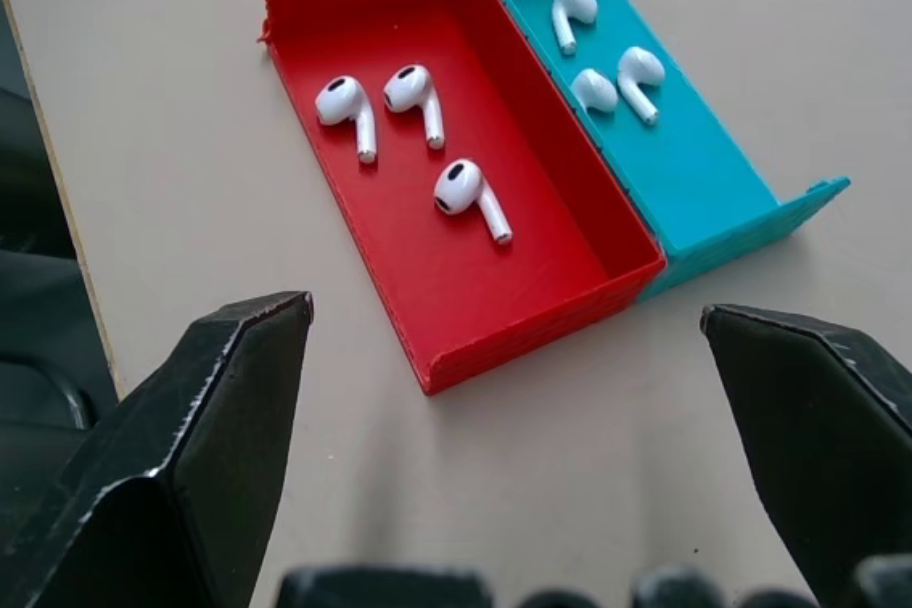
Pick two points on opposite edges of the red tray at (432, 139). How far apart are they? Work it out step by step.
Actual size ≈ 7.9 cm
Edges: (331, 186), (552, 85)
Apparent size = √((552 − 331)² + (186 − 85)²) = 243 px
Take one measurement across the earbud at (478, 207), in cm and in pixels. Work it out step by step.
Actual size ≈ 3.0 cm
Edges: (443, 172), (510, 239)
Apparent size = √((510 − 443)² + (239 − 172)²) = 95 px
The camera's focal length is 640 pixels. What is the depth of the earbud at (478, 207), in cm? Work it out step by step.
Depth = focal length × actual size ÷ apparent size = 640 × 3.0 ÷ 95 = 20.2 cm
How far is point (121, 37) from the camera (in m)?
0.227
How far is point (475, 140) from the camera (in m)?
0.224
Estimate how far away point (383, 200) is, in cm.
20.9
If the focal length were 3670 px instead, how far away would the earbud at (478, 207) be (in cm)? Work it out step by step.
Depth = focal length × actual size ÷ apparent size = 3670 × 3.0 ÷ 95 = 115.9 cm
